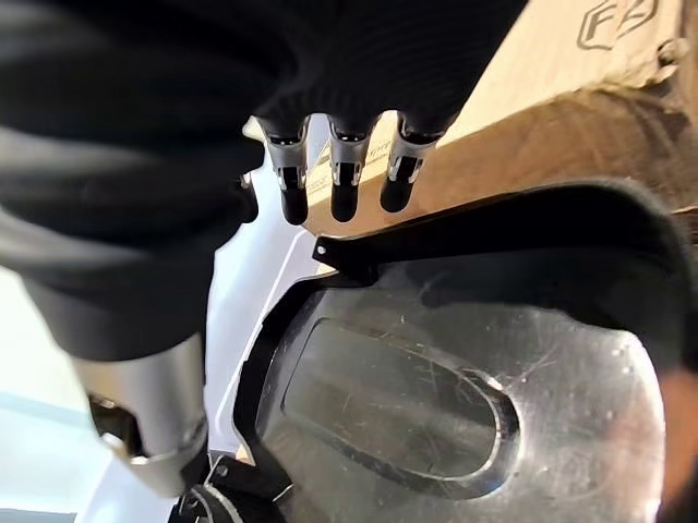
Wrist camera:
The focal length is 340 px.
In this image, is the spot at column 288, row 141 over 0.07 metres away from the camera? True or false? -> true
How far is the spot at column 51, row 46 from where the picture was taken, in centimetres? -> 3.8
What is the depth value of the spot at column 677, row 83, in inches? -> 4.6
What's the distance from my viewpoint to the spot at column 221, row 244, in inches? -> 2.6
